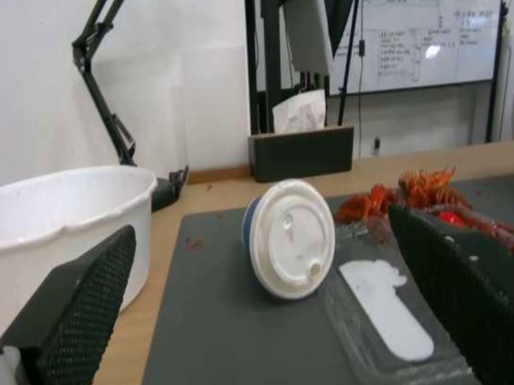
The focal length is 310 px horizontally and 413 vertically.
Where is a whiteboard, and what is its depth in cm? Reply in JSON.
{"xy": [429, 25], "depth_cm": 243.5}
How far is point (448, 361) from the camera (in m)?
0.221
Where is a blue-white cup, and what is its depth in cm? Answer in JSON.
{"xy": [290, 244], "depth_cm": 29.6}
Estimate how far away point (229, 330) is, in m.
0.282
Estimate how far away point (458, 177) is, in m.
0.586
